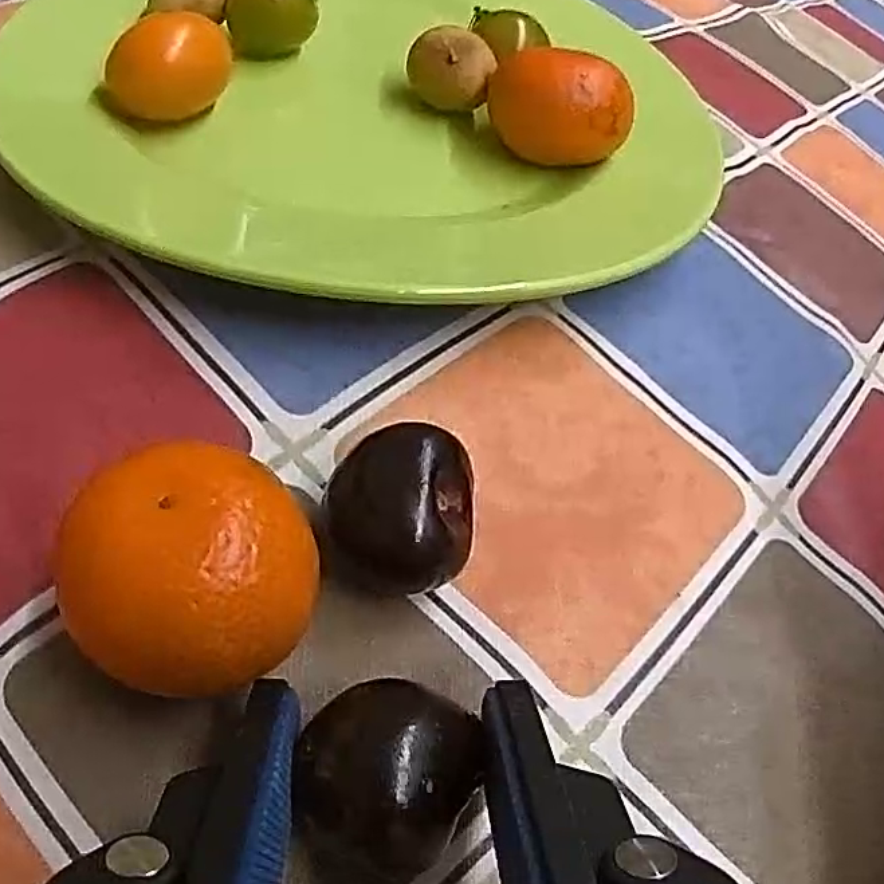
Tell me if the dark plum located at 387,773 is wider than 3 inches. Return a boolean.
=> false
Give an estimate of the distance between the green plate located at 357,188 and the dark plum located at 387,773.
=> 149 millimeters
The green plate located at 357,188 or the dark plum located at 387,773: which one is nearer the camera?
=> the dark plum
